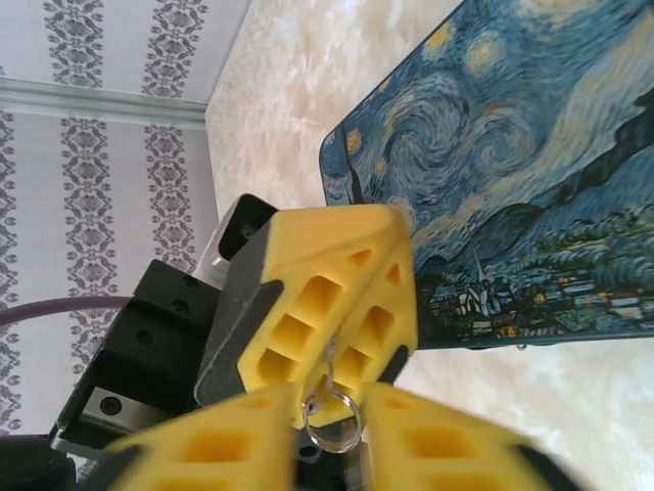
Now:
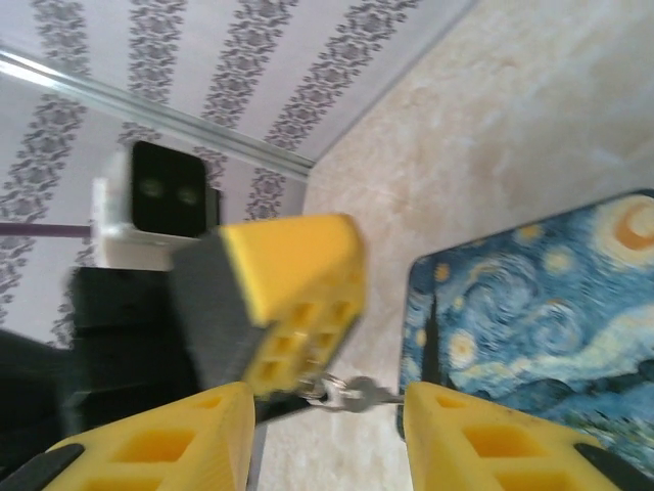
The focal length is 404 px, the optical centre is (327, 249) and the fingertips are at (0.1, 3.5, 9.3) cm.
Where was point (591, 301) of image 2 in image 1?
[536, 84]
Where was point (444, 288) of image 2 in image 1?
[360, 159]
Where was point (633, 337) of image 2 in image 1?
[600, 103]
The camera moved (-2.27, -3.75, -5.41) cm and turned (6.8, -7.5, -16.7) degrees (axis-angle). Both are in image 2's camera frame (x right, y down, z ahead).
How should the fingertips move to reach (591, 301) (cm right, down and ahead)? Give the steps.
In image 1: (536, 84)
Lens distortion: small
With the camera's turn undone = (536, 84) rotated by (-6.8, 7.5, 16.7) degrees = (634, 203)
Parallax in y = 203 - 301 = -98 px
Pixels from centre = 203 - 249 = -46 px
Depth = (focal length * move down - pixels from centre * move ahead) / parallax = (404 * (-3.75) - (-46) * (-5.41)) / (-98) = (-1515 - 248.86) / (-98) = -1763.86 / (-98) = 18.0 cm
Right of the camera: about 11.9 cm
Down from the camera: about 2.3 cm
From the fingertips = (right, down, depth) - fingertips = (11.9, 2.3, 18.0) - (0.1, 3.5, 9.3) = (11.8, -1.2, 8.7) cm
Is that point where the fingertips would close? no
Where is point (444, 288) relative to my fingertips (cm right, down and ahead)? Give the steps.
In image 1: (360, 159)
Lens distortion: small
With the camera's turn undone = (360, 159) rotated by (-6.8, 7.5, 16.7) degrees = (430, 227)
Parallax in y = 227 - 288 = -61 px
Pixels from centre = 227 - 249 = -22 px
Depth = (focal length * move down - pixels from centre * move ahead) / parallax = (404 * (-3.75) - (-22) * (-5.41)) / (-61) = (-1515 - 119.02) / (-61) = -1634.02 / (-61) = 26.8 cm
Right of the camera = (x - centre x) * depth / focal length = (444 - 327) * 26.8 / 404 = 7.8 cm
Down from the camera = (y - centre y) * depth / focal length = (288 - 249) * 26.8 / 404 = 2.6 cm
From the fingertips = (right, down, depth) - fingertips = (7.8, 2.6, 26.8) - (0.1, 3.5, 9.3) = (7.7, -0.9, 17.5) cm
Is that point where the fingertips would close? no
